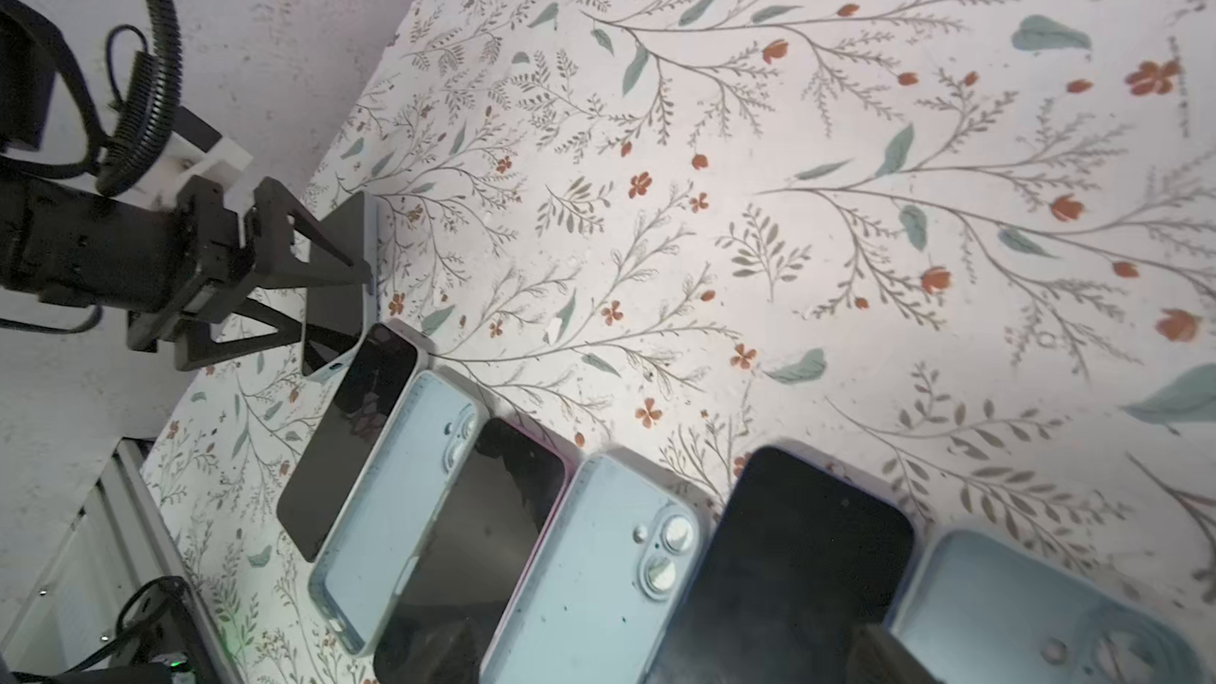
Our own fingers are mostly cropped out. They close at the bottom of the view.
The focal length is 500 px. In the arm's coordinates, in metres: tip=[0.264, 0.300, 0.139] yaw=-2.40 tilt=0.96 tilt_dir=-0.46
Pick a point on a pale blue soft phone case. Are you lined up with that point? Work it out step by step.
Pale blue soft phone case: pixel (1026, 641)
Spot straight below the gripper: (795, 626)
Offset right in the image ≈ 0.074 m
Offset up in the image ≈ -0.003 m
Image right, in the arm's axes = (cos(yaw), sin(yaw)) = (cos(-2.40), sin(-2.40)) = (-0.737, -0.675)
Image up, in the arm's axes = (-sin(yaw), cos(yaw)) = (0.675, -0.737)
Move = offset right × image right + offset up × image up = 0.074 × (-0.737, -0.675) + (-0.003) × (0.675, -0.737) = (-0.057, -0.048) m
Target = tip + move = (0.264, 0.300) + (-0.057, -0.048) = (0.207, 0.252) m
Length of the move = √((-0.057)² + (-0.048)²) = 0.075 m
Lined up (within 0.02 m)? 0.075 ≥ 0.02, so no
